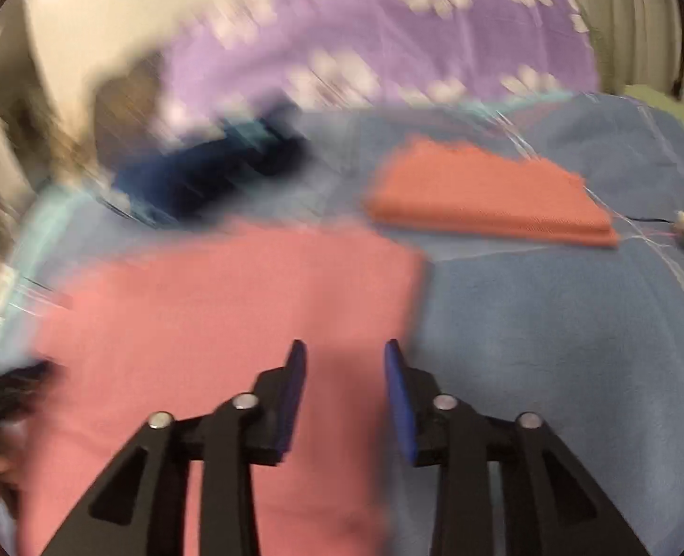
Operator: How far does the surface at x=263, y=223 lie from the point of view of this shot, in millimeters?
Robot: 234 millimeters.
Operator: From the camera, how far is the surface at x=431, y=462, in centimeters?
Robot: 6.6 centimeters.
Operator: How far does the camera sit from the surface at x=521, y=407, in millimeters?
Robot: 107 millimeters.
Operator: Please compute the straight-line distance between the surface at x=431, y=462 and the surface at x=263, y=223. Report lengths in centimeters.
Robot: 21.4 centimeters.
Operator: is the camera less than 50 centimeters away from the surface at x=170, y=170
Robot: Yes.
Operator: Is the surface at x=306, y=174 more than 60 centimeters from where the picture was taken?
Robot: No.
